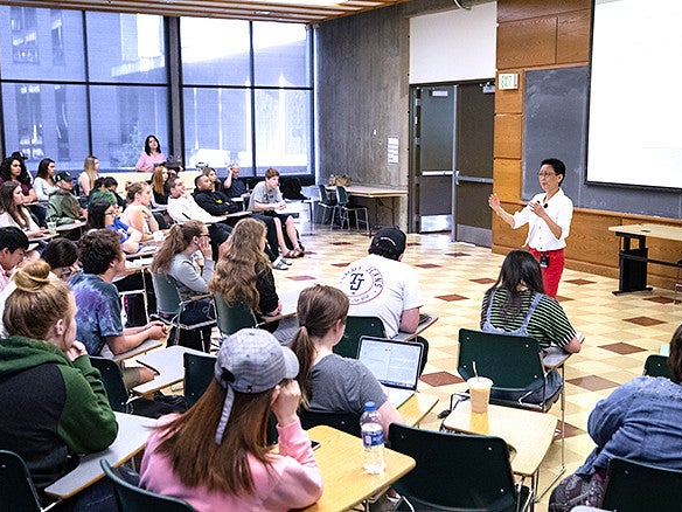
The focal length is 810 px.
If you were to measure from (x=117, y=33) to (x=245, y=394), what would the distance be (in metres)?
14.3

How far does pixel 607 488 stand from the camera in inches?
99.6

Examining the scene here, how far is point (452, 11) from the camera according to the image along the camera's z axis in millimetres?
12323

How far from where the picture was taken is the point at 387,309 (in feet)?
15.2

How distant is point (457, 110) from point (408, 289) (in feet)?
27.0

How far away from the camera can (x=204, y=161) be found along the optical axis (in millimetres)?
15942

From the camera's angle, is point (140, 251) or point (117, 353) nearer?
point (117, 353)

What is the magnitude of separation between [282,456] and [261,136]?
14517 millimetres

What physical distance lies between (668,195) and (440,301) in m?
2.89

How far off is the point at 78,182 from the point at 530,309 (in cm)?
1056

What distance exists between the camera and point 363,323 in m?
4.39

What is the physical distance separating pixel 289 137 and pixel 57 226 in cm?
816

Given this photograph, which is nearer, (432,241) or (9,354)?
(9,354)

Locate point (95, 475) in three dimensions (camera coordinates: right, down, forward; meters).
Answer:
(-0.79, 0.71, 2.61)

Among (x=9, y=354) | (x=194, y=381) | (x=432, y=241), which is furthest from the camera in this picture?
(x=432, y=241)

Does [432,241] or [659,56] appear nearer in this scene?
[659,56]

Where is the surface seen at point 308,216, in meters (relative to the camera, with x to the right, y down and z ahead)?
(-0.65, -0.80, 16.43)

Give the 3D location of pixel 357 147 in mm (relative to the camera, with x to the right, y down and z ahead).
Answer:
(319, -2025, 15106)

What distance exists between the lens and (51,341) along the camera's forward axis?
2.84 meters

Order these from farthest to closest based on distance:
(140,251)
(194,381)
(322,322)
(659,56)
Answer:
(659,56) > (140,251) > (194,381) > (322,322)

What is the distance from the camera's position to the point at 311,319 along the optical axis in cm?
307

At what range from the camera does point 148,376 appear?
3.98 meters

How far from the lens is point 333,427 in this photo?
303 cm
